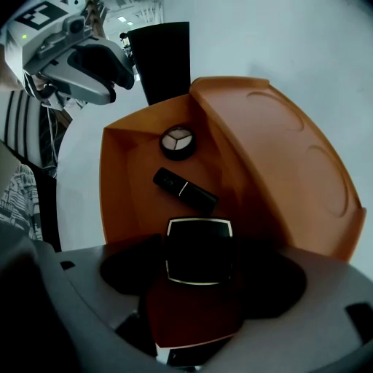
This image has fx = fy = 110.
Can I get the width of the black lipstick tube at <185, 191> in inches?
0.8 in.
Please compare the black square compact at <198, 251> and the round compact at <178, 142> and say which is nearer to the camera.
The black square compact.
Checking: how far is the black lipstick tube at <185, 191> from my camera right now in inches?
4.3 in.
